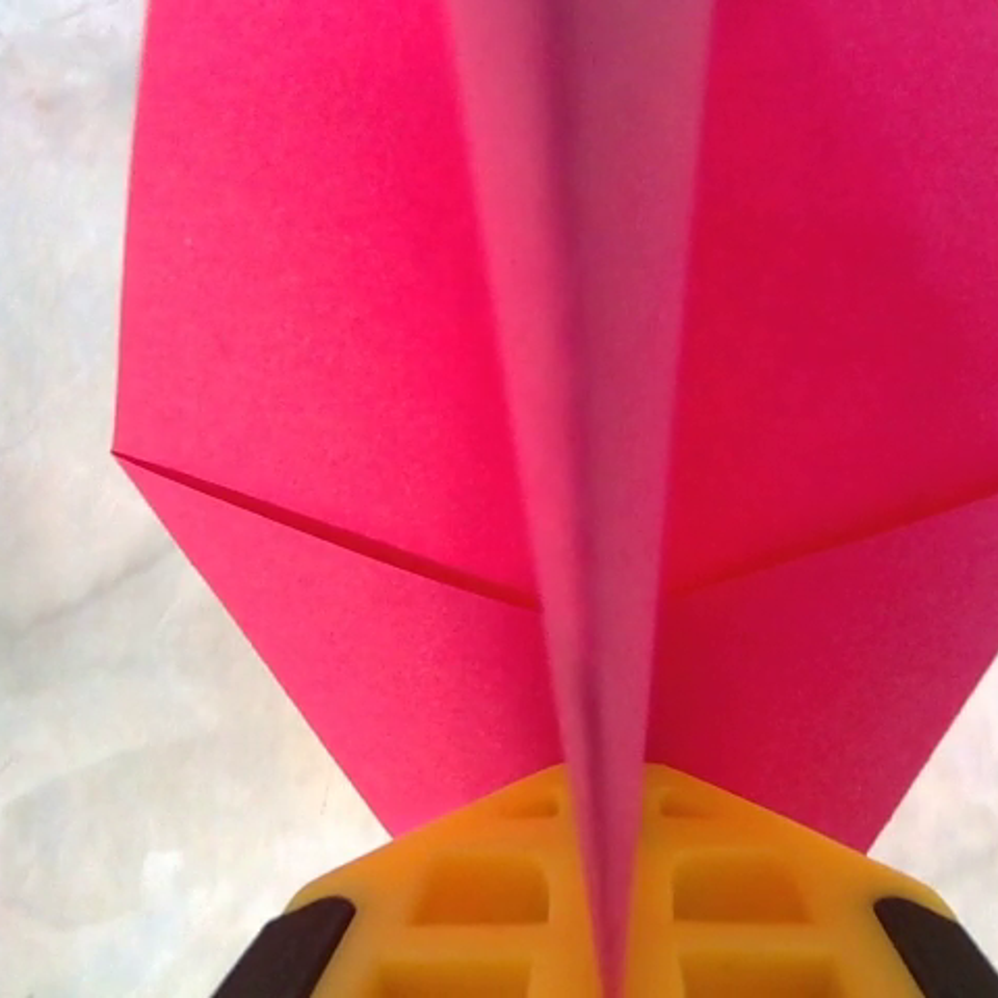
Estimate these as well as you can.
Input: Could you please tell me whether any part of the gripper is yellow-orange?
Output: Yes, part of the gripper is yellow-orange.
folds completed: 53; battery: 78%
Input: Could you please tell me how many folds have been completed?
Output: 53 folds have been completed.
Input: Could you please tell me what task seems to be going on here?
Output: Handling a folded paper plane
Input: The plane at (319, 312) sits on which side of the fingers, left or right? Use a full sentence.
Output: The side of the gripper that the plane at (319, 312) is on is the left.
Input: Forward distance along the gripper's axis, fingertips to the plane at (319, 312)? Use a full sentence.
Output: To be level with the plane at (319, 312), the gripper must still advance 0.056m.
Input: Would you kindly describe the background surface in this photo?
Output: A pale, whitish, slightly mottled surface
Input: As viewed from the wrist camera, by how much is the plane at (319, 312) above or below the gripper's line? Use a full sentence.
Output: According to the wrist camera, the plane at (319, 312) sits relative to the claw's center line at 0.044m up.
